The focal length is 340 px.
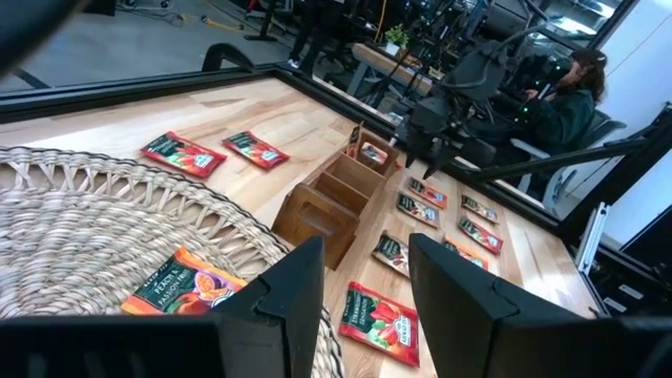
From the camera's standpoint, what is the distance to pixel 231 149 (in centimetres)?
44.2

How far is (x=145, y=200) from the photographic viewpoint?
0.991ft

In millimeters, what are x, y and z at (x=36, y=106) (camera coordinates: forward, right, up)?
(335, -301, 85)

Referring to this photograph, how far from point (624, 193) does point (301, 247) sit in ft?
2.655

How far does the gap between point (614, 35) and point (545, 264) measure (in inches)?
137.92

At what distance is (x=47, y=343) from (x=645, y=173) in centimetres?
85.9

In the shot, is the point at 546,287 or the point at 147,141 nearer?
the point at 147,141

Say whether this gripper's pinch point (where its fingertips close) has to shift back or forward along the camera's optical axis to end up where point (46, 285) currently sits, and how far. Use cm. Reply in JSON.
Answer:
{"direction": "forward", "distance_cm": 9.9}

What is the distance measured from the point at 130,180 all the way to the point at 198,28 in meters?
4.132

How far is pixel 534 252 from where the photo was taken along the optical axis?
602 millimetres

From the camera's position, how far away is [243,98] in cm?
60.2

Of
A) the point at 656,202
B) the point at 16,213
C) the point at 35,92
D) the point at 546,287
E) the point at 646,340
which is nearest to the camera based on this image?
the point at 646,340

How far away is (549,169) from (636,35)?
329.3 centimetres

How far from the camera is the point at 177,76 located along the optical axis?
0.527m

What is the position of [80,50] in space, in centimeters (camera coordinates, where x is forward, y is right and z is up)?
(229.7, -176.0, 96.4)

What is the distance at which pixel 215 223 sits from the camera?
1.042 feet

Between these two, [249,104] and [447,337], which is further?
[249,104]

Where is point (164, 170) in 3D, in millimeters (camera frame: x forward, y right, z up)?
(345, -177, 22)

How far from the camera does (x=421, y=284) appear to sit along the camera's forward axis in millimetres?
93

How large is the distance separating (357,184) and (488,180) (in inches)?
15.84

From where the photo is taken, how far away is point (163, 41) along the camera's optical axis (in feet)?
10.008

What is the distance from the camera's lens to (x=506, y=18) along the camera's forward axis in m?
0.495

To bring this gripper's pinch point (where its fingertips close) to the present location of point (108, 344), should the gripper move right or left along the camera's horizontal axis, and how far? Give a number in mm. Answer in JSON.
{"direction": "left", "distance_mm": 34}

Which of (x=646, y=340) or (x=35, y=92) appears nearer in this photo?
(x=646, y=340)

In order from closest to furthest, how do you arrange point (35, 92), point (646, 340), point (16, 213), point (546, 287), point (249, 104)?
point (646, 340) < point (16, 213) < point (35, 92) < point (546, 287) < point (249, 104)

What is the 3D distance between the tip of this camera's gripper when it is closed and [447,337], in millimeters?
38

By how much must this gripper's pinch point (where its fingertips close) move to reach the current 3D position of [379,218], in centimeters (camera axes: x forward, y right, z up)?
(35.3, 4.6, -1.7)
